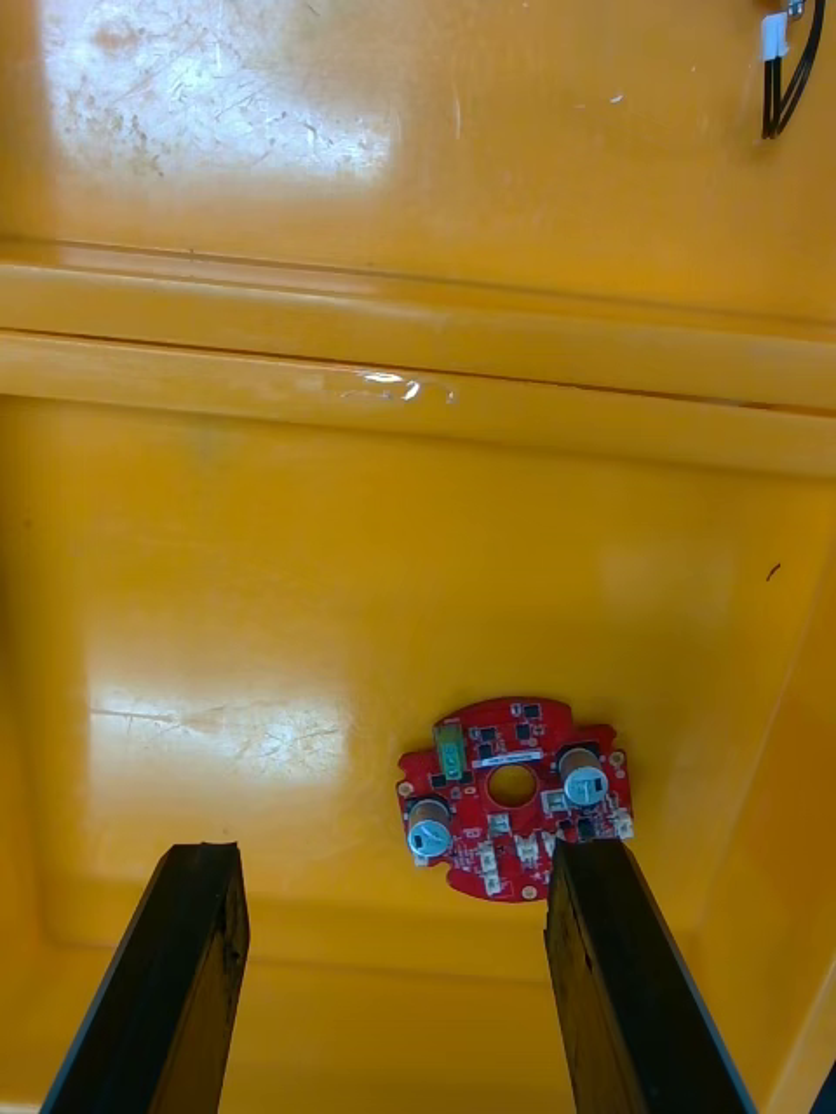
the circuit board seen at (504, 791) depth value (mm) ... 277
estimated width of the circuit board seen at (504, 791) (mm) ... 91
